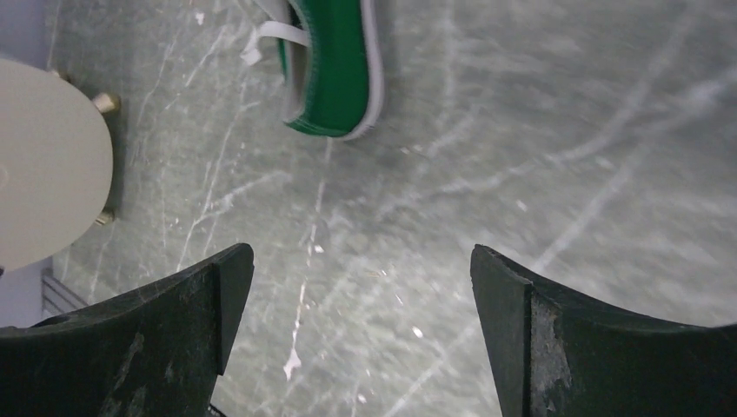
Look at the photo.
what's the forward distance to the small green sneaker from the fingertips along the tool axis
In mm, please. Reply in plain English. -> Counting only the direction the gripper points, the small green sneaker is ahead of the jaw tips by 167 mm.
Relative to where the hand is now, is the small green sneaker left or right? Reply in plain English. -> For alignment with the small green sneaker, the direction of travel is left.
